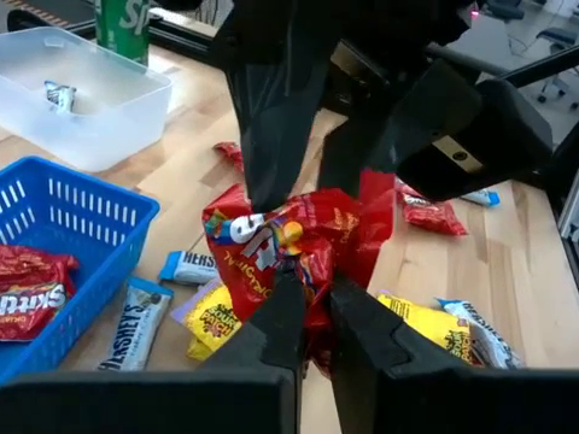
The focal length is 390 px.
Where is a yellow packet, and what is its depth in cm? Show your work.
Location: (439, 326)
Edge pixels: (377, 296), (469, 342)
Size in the image = √((469 - 377)² + (342 - 296)²) = 103 px
Actual size ≈ 7.5 cm
Depth = focal length × actual size / size in the image = 390 × 7.5 / 103 = 28.4 cm
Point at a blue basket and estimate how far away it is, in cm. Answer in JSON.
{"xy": [40, 206], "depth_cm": 30.4}
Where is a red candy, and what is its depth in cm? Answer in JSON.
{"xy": [9, 282], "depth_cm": 25.5}
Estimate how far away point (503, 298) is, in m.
0.371
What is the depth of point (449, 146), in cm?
17.2
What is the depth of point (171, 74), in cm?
57.9
